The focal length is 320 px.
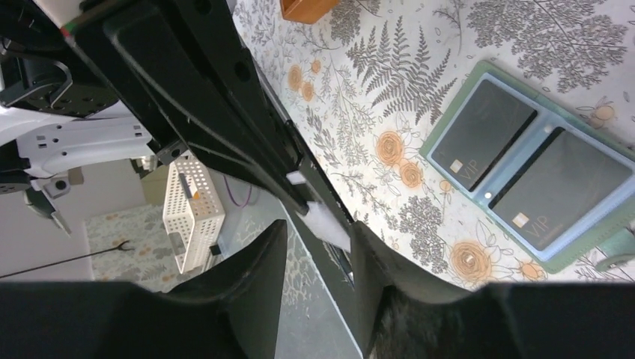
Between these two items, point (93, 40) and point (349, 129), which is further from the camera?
point (349, 129)

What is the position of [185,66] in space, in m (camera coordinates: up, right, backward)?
(0.051, -0.059, -0.140)

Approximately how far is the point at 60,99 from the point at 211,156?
127mm

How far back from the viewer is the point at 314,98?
472 millimetres

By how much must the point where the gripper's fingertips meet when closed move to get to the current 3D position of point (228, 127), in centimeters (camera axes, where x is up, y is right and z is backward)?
(4.5, -4.4, -0.7)

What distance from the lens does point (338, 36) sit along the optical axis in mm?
415

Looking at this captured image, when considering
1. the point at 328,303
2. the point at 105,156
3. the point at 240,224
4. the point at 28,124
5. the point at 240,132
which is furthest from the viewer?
the point at 240,224

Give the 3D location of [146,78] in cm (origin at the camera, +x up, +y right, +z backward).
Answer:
(4.4, -7.3, -13.4)

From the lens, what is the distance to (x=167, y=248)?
219.1cm

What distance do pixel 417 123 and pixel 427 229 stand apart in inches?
4.45

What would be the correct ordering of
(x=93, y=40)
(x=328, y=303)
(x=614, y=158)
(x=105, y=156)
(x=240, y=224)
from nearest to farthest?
(x=93, y=40) → (x=614, y=158) → (x=105, y=156) → (x=328, y=303) → (x=240, y=224)

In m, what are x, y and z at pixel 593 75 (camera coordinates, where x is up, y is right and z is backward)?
(0.075, 0.190, -0.222)

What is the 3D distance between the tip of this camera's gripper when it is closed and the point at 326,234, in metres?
0.045

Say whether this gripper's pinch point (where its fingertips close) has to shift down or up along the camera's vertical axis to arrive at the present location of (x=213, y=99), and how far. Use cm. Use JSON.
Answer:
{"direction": "up", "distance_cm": 5.7}

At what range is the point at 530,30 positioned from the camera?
0.813ft

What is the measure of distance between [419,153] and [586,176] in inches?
5.56

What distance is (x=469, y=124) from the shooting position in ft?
0.938

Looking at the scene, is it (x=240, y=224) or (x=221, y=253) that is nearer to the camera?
(x=240, y=224)

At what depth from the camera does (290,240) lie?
0.573 metres

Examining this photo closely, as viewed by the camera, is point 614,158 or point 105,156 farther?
point 105,156

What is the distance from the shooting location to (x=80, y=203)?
84.42 inches

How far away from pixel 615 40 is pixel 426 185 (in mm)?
182

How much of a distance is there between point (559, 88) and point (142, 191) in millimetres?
2572

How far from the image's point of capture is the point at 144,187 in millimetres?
2361

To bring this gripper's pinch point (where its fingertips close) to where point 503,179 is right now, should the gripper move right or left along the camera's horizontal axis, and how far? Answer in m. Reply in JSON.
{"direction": "right", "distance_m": 0.154}

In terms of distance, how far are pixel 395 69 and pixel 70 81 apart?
0.290 metres

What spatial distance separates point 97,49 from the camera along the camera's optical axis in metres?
0.128
